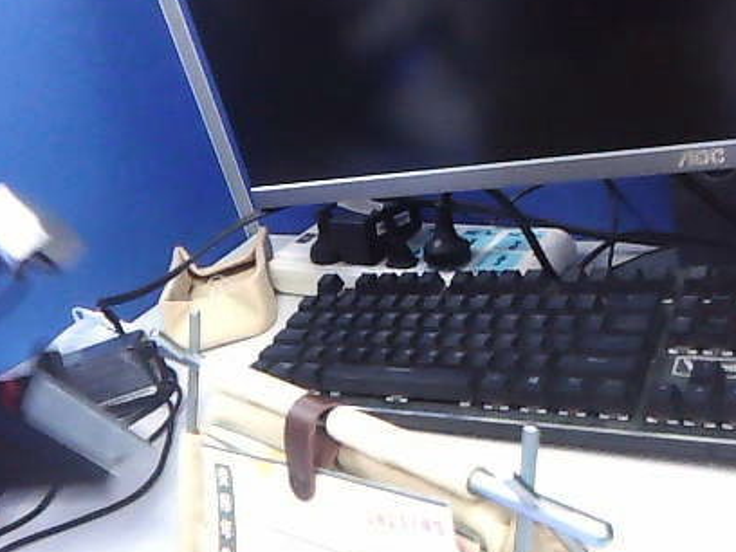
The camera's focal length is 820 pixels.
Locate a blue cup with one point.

No blue cup in this image.

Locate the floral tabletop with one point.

No floral tabletop in view.

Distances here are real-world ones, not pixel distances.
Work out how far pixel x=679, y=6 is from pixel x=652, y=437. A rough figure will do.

About 23 centimeters.

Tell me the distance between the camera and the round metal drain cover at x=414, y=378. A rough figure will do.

Not in the image.

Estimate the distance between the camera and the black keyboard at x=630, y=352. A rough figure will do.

About 47 centimeters.

